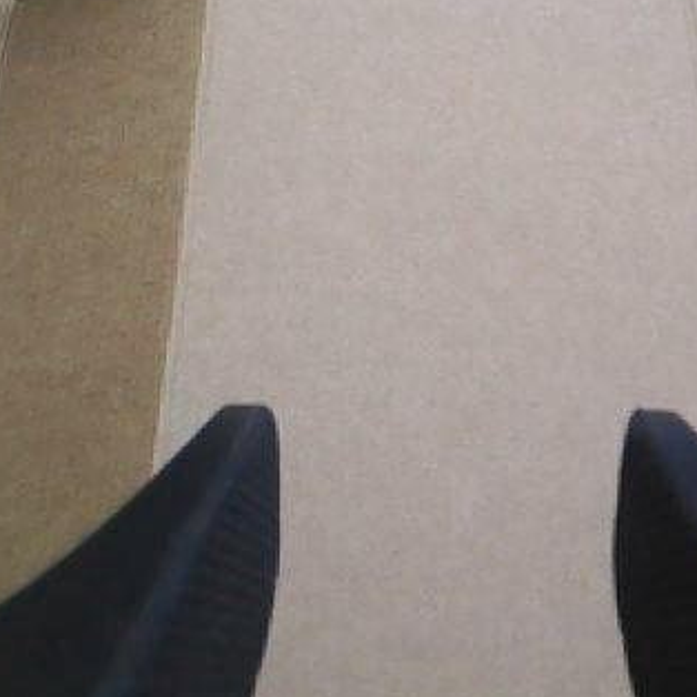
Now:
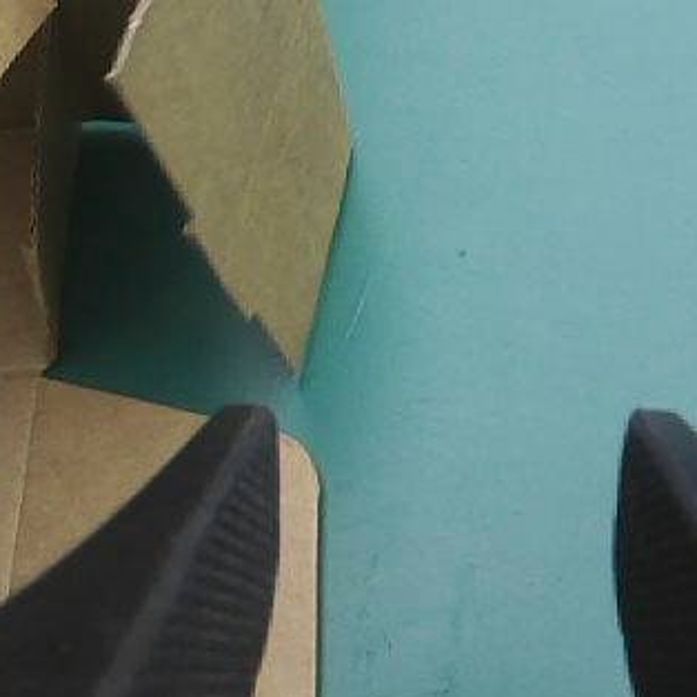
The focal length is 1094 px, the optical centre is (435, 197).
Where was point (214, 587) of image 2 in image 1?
on the gripper
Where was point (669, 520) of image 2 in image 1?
on the gripper
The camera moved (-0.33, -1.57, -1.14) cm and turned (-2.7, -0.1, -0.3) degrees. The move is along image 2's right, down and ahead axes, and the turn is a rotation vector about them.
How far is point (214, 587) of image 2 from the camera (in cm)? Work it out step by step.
Same point in image 1: it moves with the camera, so can't triangulate
Estimated depth ≈ 9.3 cm
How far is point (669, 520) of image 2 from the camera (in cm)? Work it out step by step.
Same point in image 1: it moves with the camera, so can't triangulate
Estimated depth ≈ 9.9 cm
